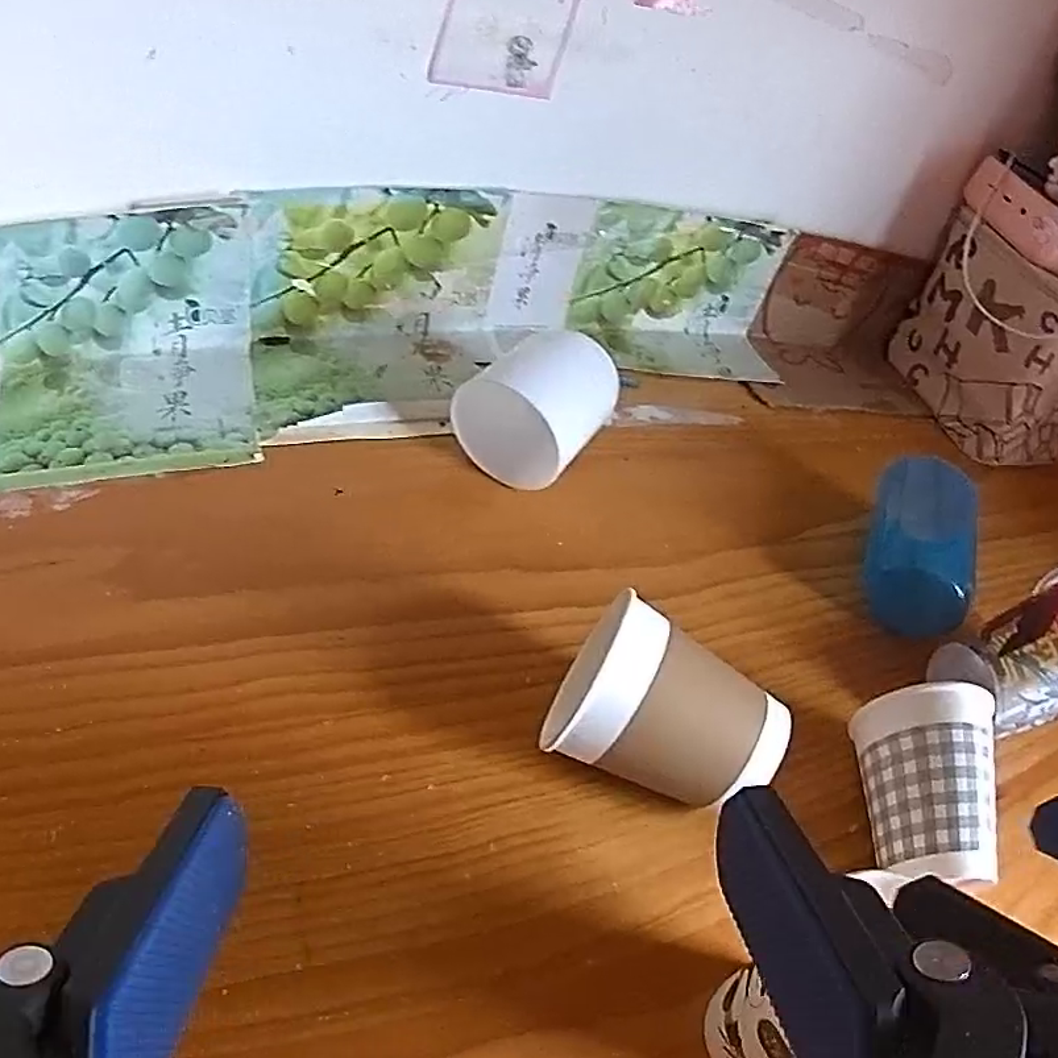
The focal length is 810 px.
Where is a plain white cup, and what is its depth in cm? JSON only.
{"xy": [540, 401], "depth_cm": 38.6}
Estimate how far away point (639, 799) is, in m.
0.32
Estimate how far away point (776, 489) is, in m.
0.47
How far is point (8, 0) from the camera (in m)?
0.26
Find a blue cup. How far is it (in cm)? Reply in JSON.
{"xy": [921, 538], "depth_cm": 39.0}
